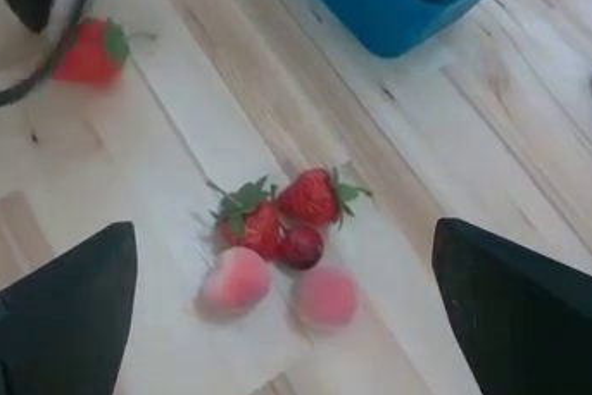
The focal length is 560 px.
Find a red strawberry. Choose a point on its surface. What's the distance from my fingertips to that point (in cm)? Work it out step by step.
Where the fingertips would meet: at (287, 240), depth: about 10.9 cm
Red strawberry: at (313, 200), depth: about 31.0 cm
Ahead = object depth - fingertip depth = 31.0 - 10.9 = 20.1 cm
Right of the fingertips: about 3.4 cm
Down from the fingertips: about 1.2 cm
Straight-line distance = sqrt(ahead^2 + right^2 + down^2) = sqrt(20.1^2 + 3.4^2 + 1.2^2) = 20.4 cm
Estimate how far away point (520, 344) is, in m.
0.08
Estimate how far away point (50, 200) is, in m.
0.30
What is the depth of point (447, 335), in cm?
31.5
